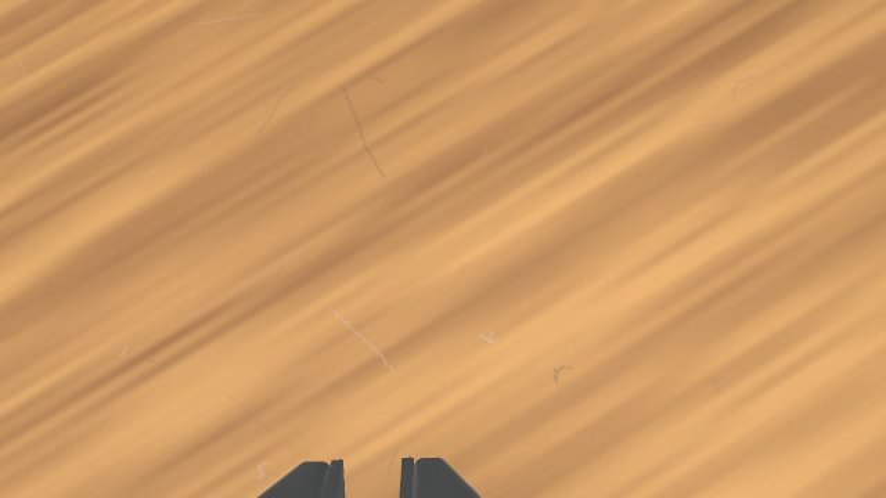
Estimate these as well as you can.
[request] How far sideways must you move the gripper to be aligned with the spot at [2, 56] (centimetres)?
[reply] left: 9.1 cm
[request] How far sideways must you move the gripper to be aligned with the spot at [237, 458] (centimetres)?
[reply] left: 2.7 cm
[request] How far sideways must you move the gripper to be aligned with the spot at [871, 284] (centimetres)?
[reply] right: 9.4 cm
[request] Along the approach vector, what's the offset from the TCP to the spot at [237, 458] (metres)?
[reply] 0.009 m
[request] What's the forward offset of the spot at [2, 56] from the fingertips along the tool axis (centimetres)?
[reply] 5.5 cm
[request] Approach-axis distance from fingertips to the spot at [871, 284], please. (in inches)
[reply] 0.4 in
